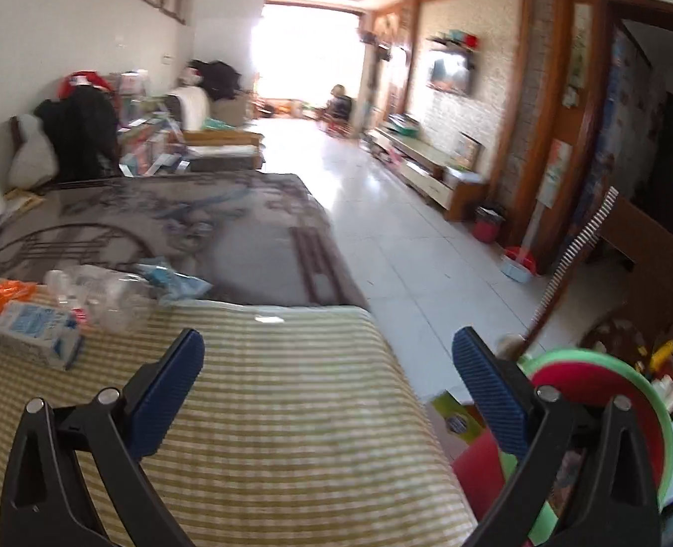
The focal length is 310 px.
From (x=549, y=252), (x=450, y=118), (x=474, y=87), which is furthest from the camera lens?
(x=450, y=118)

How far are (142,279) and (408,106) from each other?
3.967 meters

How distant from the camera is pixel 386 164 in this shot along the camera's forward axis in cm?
336.0

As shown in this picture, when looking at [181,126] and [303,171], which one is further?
[303,171]

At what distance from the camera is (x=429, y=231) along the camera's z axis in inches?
86.95

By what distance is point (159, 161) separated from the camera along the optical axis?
134.1cm

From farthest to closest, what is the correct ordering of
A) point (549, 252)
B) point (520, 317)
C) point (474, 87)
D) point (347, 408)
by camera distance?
point (474, 87) > point (549, 252) > point (520, 317) > point (347, 408)

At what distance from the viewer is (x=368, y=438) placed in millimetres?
216

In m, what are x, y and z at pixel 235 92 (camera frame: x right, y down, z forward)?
(-1.100, -1.937, 2.781)

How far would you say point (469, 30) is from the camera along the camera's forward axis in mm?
2084

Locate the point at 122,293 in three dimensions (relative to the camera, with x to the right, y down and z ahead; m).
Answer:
(-0.195, 0.023, 0.231)

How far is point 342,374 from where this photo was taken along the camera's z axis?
268 millimetres

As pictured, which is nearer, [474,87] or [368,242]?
[368,242]

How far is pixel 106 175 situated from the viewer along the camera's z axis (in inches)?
28.39

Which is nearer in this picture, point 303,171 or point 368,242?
point 368,242

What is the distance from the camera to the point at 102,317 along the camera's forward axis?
0.220m

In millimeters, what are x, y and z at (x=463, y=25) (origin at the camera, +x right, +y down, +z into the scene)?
(1315, -2445, 2136)

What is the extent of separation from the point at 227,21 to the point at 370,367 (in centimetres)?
368.5

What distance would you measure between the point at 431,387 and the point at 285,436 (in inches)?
40.81

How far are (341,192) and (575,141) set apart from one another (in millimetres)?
1951

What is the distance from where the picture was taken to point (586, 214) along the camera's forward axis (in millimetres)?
1596

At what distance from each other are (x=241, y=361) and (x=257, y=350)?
2.0 cm

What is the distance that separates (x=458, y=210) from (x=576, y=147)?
1.149m
